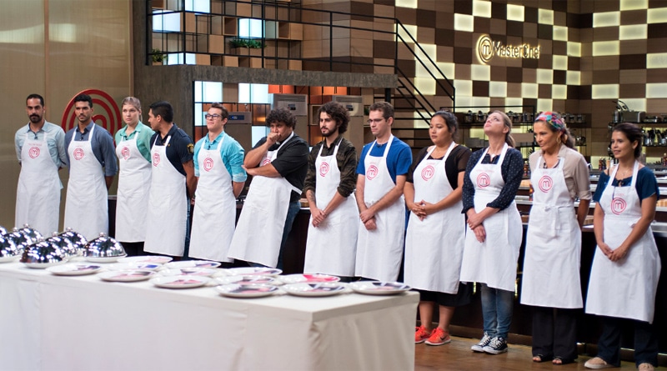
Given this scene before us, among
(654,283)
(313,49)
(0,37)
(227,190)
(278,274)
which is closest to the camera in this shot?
(278,274)

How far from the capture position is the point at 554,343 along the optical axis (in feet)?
15.3

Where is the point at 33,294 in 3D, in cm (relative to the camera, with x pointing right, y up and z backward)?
(-122, -44, -364)

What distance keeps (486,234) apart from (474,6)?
11.4 metres

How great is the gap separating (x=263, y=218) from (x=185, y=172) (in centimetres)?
76

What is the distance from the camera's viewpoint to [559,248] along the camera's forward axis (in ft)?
15.0

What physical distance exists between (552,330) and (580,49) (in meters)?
13.7

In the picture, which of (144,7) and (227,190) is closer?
(227,190)

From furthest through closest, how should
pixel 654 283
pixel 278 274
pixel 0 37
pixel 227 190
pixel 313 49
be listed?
1. pixel 313 49
2. pixel 0 37
3. pixel 227 190
4. pixel 654 283
5. pixel 278 274

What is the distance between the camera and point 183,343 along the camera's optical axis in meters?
3.16

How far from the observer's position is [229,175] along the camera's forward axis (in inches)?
229

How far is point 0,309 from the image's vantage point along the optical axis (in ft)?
12.4

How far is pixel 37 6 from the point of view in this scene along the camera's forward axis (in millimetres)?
8648

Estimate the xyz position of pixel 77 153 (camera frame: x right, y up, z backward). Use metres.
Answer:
(-1.84, 0.23, -6.43)

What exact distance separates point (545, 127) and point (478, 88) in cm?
1130

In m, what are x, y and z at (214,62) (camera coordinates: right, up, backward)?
(-1.71, 1.76, -12.88)

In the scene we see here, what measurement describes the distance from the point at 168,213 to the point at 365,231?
1532 mm

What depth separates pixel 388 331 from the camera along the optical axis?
3123 mm

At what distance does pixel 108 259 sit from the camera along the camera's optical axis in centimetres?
393

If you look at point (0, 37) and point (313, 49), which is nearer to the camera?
point (0, 37)

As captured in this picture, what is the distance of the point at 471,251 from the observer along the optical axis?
4.85m

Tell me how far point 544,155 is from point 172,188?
258cm

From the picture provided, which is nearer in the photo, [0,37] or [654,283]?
[654,283]
